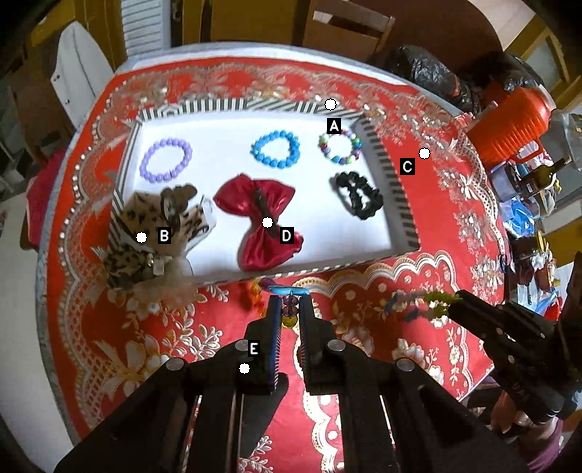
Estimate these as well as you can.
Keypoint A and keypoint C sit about 21.0 cm from each other.
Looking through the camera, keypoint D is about 21.3 cm away.
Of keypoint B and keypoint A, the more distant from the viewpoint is keypoint A.
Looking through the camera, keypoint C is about 36.5 cm away.
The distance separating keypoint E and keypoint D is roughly 15.6 cm.
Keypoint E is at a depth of 7.2 cm.
